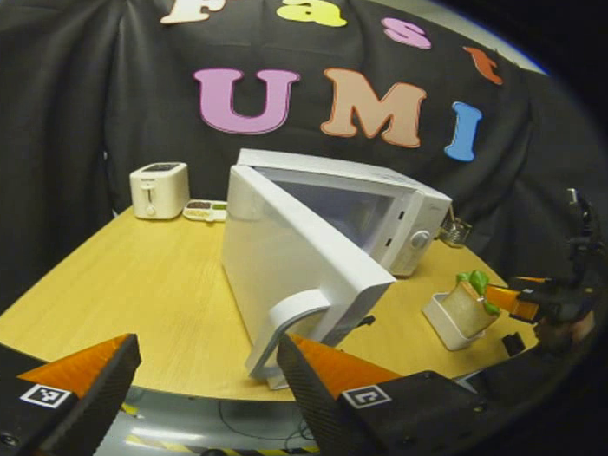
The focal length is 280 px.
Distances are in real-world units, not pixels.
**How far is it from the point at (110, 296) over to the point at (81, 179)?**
566 millimetres

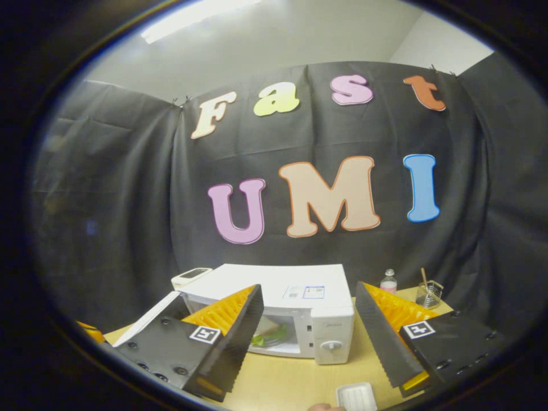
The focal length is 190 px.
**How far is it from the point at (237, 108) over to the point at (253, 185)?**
492 millimetres

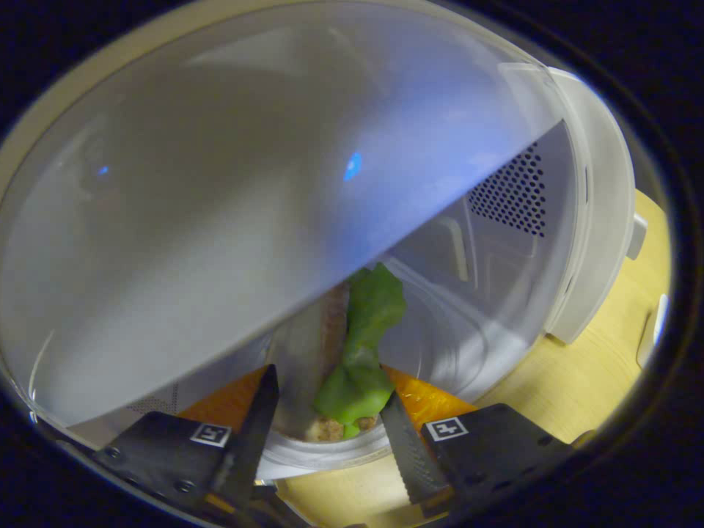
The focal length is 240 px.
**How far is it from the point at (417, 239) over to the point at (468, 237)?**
64 millimetres

